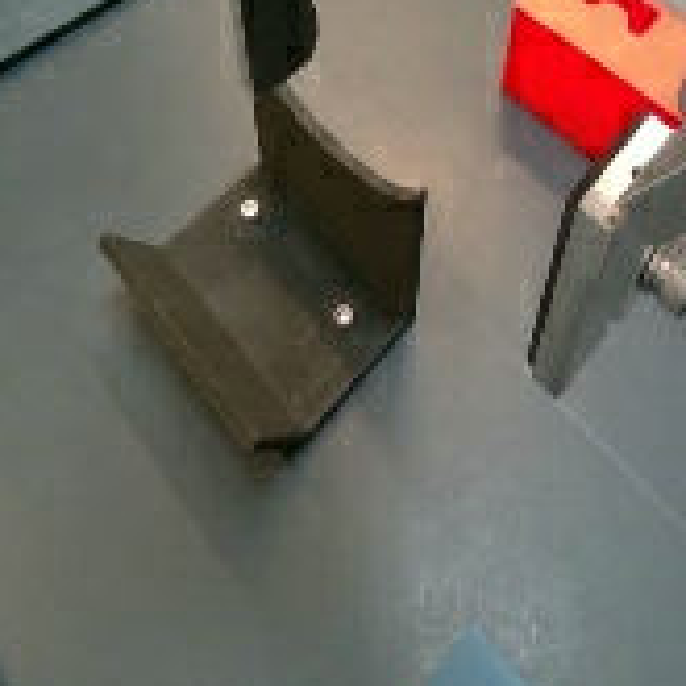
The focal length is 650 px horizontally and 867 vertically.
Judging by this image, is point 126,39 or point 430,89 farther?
point 126,39

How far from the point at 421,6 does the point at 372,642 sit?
12.97 inches

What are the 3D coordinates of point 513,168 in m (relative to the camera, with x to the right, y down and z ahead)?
(0.104, -0.080, 0.386)

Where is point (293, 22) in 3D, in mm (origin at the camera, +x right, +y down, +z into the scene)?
(-13, -62, 166)

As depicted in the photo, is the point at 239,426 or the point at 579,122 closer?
the point at 239,426

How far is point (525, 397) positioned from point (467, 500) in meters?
0.053

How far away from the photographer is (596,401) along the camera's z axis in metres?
0.320

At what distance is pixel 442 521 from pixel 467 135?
191mm

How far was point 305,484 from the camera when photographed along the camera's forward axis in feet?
1.007

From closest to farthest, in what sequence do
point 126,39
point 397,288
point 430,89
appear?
1. point 397,288
2. point 430,89
3. point 126,39

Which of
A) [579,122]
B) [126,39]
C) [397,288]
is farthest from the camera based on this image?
[126,39]

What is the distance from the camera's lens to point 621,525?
294 mm

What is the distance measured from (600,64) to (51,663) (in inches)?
13.79

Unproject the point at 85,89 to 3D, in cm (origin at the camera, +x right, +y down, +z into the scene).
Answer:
(-16.7, -12.4, 42.3)

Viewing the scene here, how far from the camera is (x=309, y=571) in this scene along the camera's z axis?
29.0 cm

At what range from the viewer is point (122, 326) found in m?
0.346

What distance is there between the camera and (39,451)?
0.317 m

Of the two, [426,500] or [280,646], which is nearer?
[280,646]

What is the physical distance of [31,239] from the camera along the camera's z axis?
1.220 feet

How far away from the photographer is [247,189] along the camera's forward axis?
0.373 m

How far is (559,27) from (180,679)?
0.321 meters

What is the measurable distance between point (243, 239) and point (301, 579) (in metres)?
0.145

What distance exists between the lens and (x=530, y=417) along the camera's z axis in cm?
31.8
